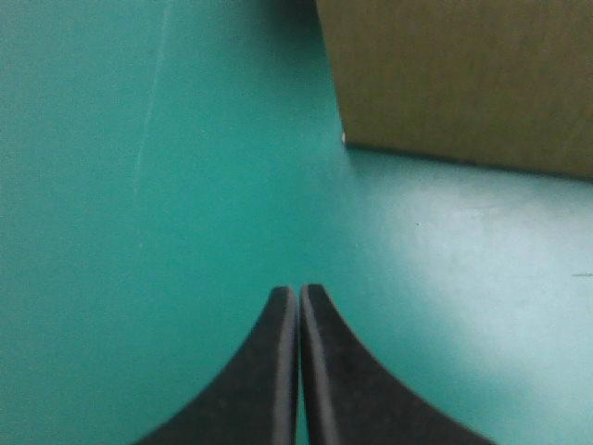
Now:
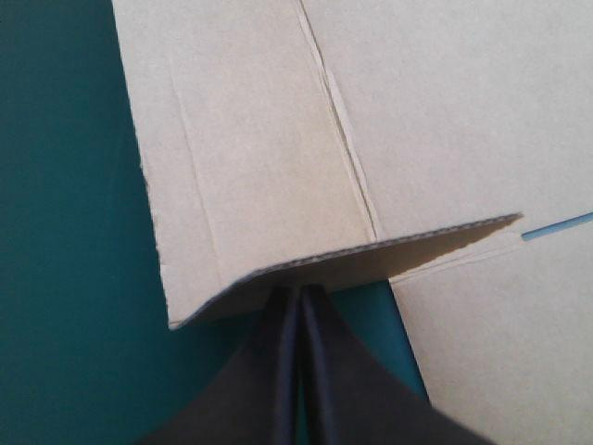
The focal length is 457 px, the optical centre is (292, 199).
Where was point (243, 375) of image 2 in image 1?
on the gripper
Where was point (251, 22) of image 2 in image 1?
out of view
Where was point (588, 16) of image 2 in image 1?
out of view
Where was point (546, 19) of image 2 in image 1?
out of view
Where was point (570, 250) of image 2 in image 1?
out of view
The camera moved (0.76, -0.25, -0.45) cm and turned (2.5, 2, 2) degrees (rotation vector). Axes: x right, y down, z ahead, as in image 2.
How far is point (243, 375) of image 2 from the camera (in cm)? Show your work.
Same point in image 1: it moves with the camera, so can't triangulate
Depth ≈ 7.7 cm
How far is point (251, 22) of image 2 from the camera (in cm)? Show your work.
Same point in image 1: out of view, so can't triangulate
Depth ≈ 23.4 cm
